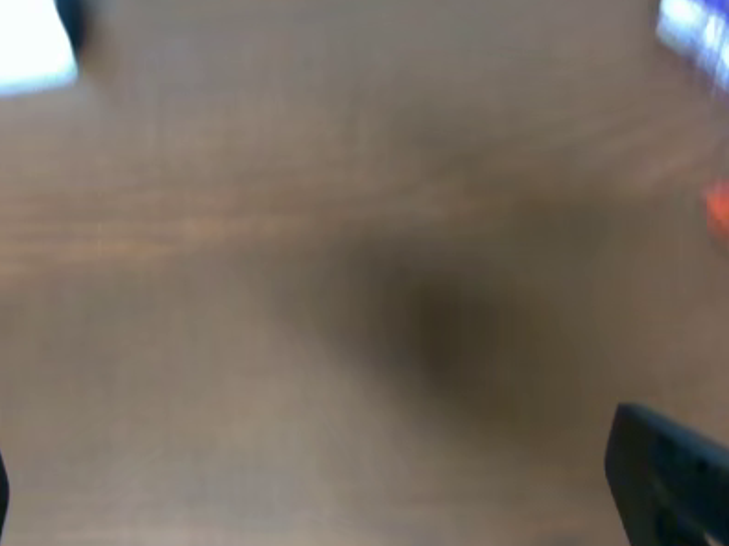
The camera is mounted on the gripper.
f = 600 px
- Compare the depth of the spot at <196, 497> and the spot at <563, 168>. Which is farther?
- The spot at <563, 168>
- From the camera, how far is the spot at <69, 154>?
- About 41.0 centimetres
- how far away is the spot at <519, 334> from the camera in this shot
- About 34.4 centimetres
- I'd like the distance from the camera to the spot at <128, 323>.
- About 35.2 centimetres
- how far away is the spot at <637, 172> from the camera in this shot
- About 38.8 centimetres
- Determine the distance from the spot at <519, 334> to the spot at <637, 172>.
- About 13.4 centimetres
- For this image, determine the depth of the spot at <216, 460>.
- About 31.7 centimetres
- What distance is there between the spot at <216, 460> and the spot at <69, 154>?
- About 24.9 centimetres
